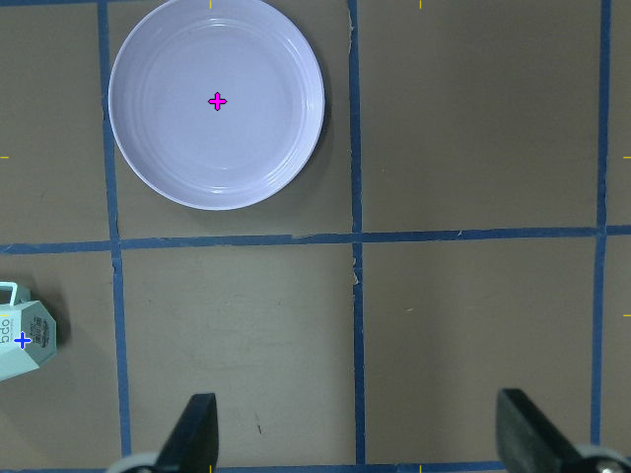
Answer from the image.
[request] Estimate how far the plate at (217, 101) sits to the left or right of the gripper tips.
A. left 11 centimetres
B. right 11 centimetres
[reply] A. left 11 centimetres
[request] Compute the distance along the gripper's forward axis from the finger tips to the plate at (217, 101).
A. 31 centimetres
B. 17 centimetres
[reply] A. 31 centimetres
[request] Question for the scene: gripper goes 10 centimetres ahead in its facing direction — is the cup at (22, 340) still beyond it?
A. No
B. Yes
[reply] B. Yes
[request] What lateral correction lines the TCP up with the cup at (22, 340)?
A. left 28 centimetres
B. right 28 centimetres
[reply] A. left 28 centimetres
